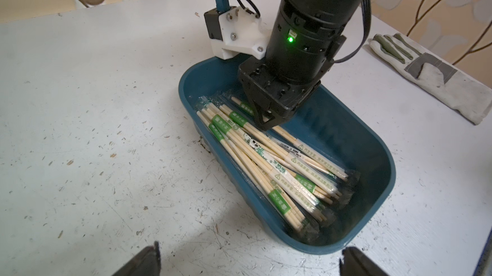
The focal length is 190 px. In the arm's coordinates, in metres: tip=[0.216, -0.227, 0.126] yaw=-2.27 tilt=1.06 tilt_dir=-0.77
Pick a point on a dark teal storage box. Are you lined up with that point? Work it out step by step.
Dark teal storage box: at (324, 123)
Going straight down, the gripper lands at: (236, 269)
Gap right in the picture: about 0.118 m
Gap up in the picture: about 0.169 m
Picture right, in the arm's axes = (cos(yaw), sin(yaw)) = (cos(-2.27), sin(-2.27)) = (-0.644, -0.765)
Picture up, in the arm's axes = (-sin(yaw), cos(yaw)) = (0.765, -0.644)
Move = gap right * picture right + gap up * picture up = 0.118 * (-0.644, -0.765) + 0.169 * (0.765, -0.644) = (0.053, -0.199) m
Goal = tip + move = (0.216, -0.227) + (0.053, -0.199) = (0.269, -0.426) m
Distance to move = sqrt(0.053^2 + (-0.199)^2) = 0.206 m
Lined up (within 0.02 m)? 0.206 >= 0.02, so no
